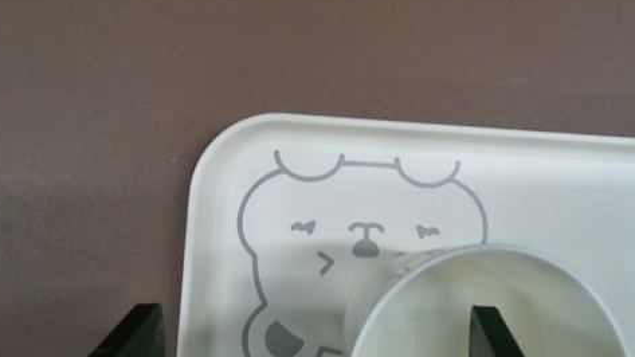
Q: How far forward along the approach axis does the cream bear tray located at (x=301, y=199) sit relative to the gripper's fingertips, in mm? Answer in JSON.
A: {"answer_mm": 50}
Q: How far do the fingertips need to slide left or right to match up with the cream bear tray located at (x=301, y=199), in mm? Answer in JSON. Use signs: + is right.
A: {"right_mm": -9}
